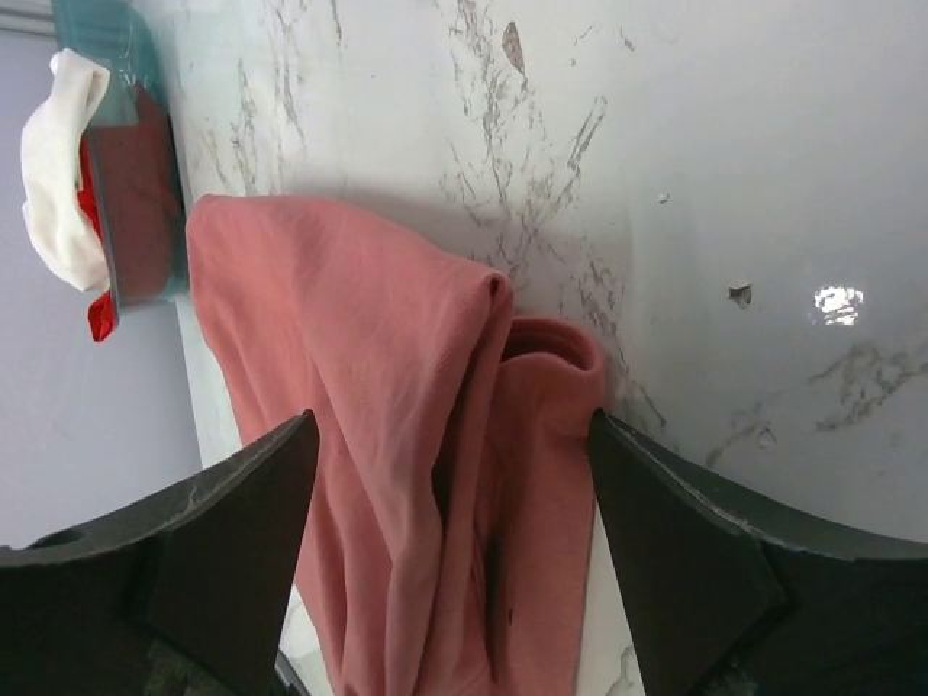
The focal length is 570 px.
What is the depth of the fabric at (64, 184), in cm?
58.7
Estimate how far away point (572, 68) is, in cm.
14.3
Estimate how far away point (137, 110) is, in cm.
56.7
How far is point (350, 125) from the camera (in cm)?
24.9
